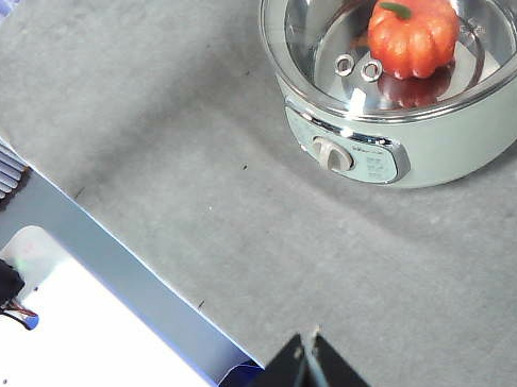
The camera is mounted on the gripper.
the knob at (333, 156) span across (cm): 3.8
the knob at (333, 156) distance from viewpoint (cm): 41.1
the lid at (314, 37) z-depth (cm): 48.4
